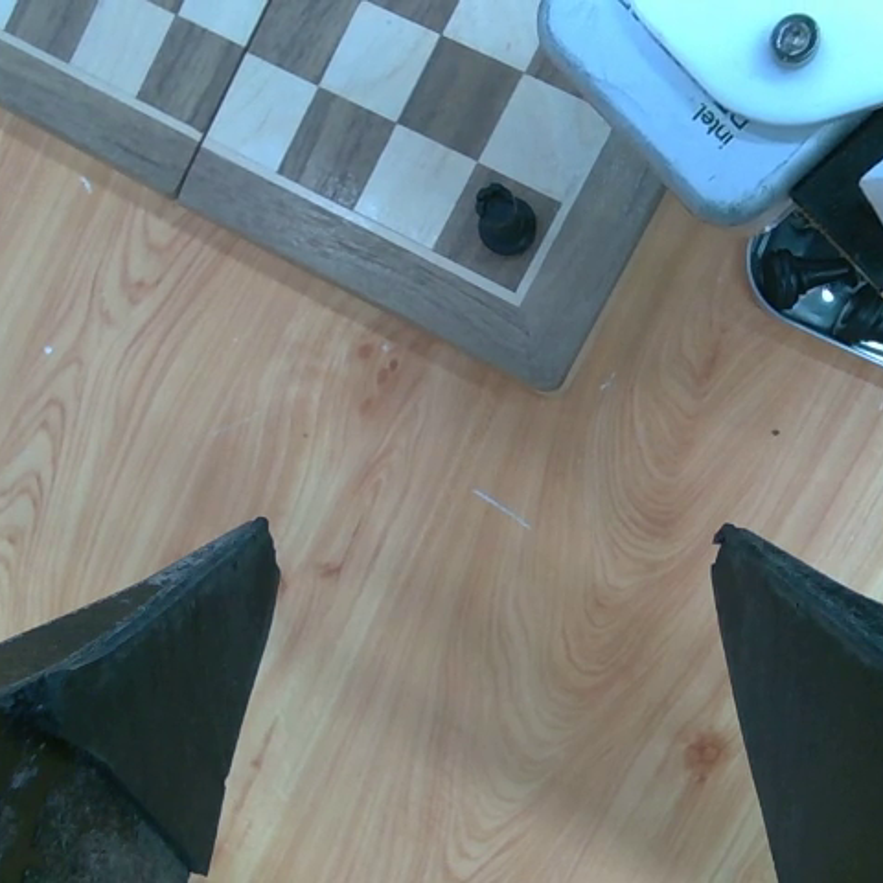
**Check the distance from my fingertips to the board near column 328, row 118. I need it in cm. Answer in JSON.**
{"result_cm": 17}

